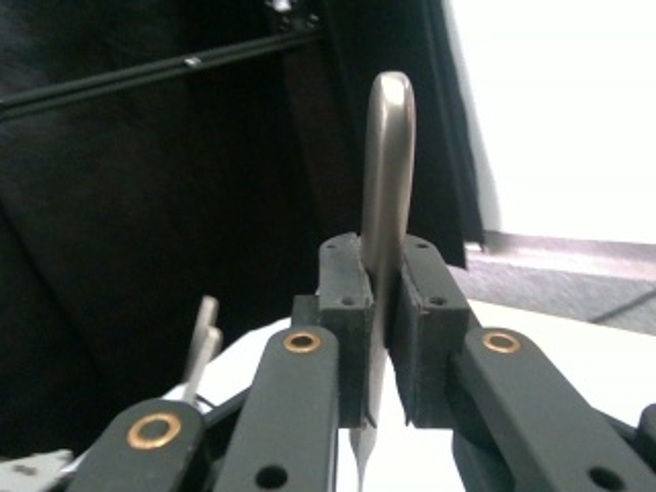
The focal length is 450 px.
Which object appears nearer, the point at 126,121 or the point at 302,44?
the point at 126,121

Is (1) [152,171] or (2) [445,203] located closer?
(1) [152,171]

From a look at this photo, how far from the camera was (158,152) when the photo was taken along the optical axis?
1.24m

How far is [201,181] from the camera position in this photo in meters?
1.34

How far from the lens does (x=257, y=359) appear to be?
557 millimetres

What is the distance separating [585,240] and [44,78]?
6.070ft

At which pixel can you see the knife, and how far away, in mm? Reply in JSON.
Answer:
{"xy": [386, 175], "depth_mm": 82}

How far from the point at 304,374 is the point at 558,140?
6.083 feet

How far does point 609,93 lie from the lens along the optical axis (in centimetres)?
146.1

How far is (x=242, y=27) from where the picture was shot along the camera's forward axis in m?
1.36

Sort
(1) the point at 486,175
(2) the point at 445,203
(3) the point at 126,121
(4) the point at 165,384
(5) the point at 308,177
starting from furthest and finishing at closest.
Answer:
1. (1) the point at 486,175
2. (5) the point at 308,177
3. (2) the point at 445,203
4. (4) the point at 165,384
5. (3) the point at 126,121

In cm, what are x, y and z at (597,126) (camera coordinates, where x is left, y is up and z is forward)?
(-94.2, 41.9, 153.1)

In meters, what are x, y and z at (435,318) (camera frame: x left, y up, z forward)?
(-0.019, -0.013, 0.077)

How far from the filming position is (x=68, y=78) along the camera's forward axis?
3.504 feet

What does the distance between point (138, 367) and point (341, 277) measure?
1.34 m

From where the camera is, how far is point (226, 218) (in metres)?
1.41

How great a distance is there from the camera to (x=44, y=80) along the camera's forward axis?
1.04 metres

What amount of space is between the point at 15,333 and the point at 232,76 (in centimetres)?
90.4
